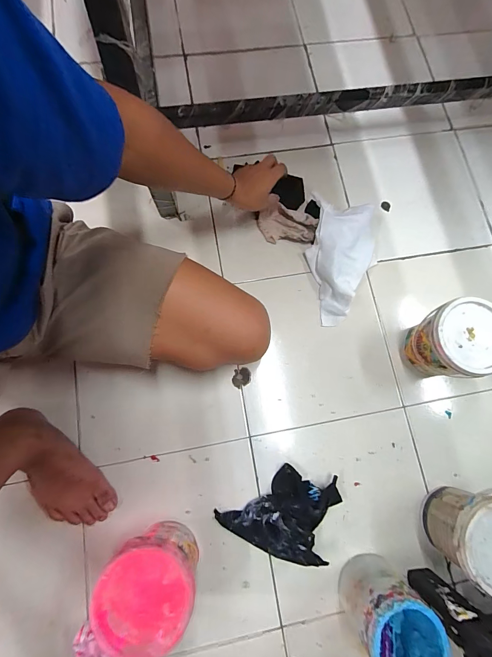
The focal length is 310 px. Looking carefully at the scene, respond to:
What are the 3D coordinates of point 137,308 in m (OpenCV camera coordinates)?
(-0.145, -0.024, 0.422)

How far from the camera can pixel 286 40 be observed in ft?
2.645

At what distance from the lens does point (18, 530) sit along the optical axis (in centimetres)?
52.8

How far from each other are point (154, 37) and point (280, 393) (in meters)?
0.915

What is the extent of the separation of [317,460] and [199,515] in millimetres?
227

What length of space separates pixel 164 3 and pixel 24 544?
128.2cm

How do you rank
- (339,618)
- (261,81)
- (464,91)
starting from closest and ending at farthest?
(339,618)
(464,91)
(261,81)

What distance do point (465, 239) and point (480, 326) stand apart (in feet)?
0.899

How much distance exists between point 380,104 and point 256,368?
615mm

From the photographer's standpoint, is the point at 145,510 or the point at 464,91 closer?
the point at 145,510

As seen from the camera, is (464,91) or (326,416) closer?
(326,416)

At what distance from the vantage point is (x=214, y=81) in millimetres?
795

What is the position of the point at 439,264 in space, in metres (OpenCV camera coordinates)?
(0.421, -0.134, 0.648)

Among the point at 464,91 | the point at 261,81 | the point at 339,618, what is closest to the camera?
the point at 339,618

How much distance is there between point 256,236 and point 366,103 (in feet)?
1.164

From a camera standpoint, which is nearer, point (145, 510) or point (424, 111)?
point (145, 510)

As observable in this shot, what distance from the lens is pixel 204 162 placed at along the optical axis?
0.426m

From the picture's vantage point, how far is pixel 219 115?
629mm

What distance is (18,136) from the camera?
0.612ft

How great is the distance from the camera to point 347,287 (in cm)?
59.1

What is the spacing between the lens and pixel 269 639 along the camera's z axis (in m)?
0.474

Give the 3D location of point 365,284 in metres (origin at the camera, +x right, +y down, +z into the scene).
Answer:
(0.248, -0.087, 0.623)

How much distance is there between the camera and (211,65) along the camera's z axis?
2.610ft
